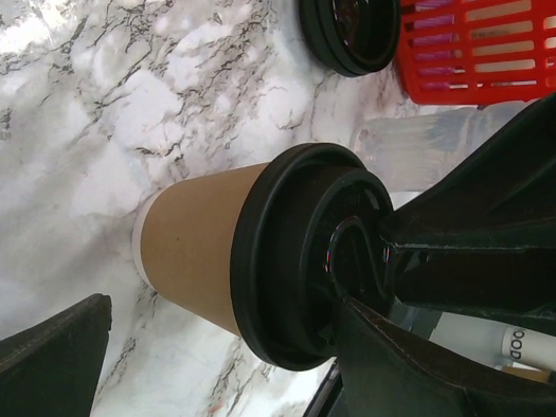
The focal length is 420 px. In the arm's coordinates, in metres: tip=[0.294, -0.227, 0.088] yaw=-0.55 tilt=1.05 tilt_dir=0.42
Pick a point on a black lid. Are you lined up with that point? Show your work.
Black lid: pixel (351, 30)
Where the gripper would land if it went straight down: (219, 304)
Error right in the image ~ 0.174 m
Error up in the image ~ 0.166 m
Image right, in the arm's axes = (cos(yaw), sin(yaw)) = (cos(-0.55), sin(-0.55)) = (0.853, -0.523)
Image up, in the arm's axes = (-sin(yaw), cos(yaw)) = (0.523, 0.853)
Move = error right * image right + error up * image up = 0.174 * (0.853, -0.523) + 0.166 * (0.523, 0.853) = (0.235, 0.051) m
Goal = tip + move = (0.294, -0.227) + (0.235, 0.051) = (0.529, -0.176) m
Length of the move = sqrt(0.235**2 + 0.051**2) = 0.240 m
Lined up (within 0.02 m)? 0.240 >= 0.02, so no
